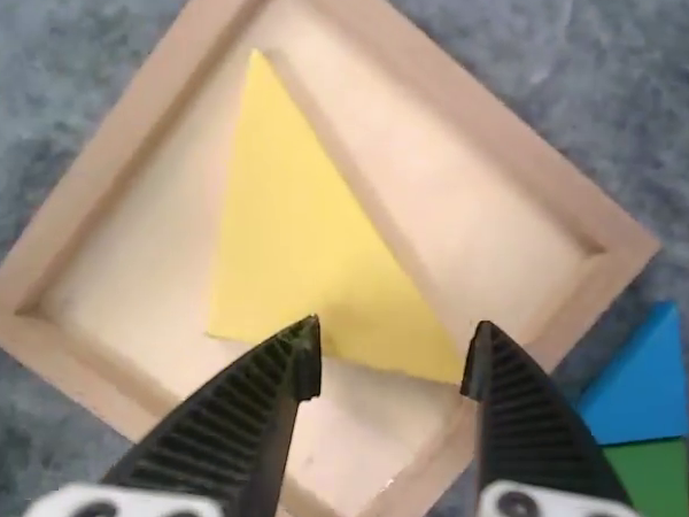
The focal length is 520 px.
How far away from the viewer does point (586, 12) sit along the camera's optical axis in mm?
124

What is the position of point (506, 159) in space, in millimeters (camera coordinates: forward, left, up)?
(126, -39, 24)

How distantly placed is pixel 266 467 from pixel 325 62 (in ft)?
0.30

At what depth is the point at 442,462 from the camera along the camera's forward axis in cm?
13.5

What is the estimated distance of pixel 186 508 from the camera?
0.07 m

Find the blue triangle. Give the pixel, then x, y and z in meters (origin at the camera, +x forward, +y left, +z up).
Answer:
(647,377), at (0.132, -0.076, -0.030)

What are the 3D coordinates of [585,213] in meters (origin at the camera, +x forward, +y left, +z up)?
(0.126, -0.058, 0.011)

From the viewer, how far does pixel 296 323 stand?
0.385 ft

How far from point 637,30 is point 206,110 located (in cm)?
10.7

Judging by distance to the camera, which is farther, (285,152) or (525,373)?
(285,152)

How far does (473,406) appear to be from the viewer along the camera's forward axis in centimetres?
13.4

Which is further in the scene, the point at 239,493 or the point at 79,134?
the point at 79,134

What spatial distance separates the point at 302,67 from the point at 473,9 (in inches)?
1.71

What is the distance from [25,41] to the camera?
5.08 inches

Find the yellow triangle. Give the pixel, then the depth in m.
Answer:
[294, 240], 0.128 m

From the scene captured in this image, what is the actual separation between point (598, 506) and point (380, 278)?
0.07 m

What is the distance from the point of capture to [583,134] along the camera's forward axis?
0.423ft

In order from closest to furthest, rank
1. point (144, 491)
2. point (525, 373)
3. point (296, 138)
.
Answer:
1. point (144, 491)
2. point (525, 373)
3. point (296, 138)

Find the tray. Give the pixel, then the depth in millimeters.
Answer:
[118,137], 125 millimeters

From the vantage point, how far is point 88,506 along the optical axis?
0.07 m
